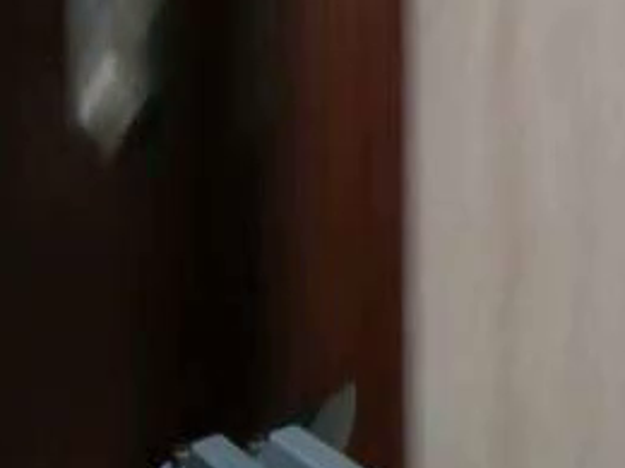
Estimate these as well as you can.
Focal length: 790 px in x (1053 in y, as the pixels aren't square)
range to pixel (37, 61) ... 451 mm
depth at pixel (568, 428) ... 490 mm
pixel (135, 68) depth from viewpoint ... 462 mm
